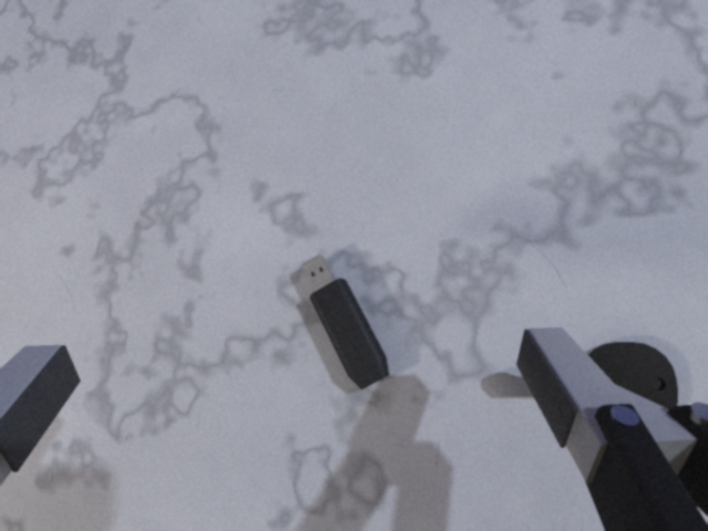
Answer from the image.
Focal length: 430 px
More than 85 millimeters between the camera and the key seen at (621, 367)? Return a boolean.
True
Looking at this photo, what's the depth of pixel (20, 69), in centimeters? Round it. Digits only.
23
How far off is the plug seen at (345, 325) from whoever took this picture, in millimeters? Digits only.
152
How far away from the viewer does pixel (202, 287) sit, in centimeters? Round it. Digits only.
18
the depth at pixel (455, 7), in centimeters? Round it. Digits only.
18
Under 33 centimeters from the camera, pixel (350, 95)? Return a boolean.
True
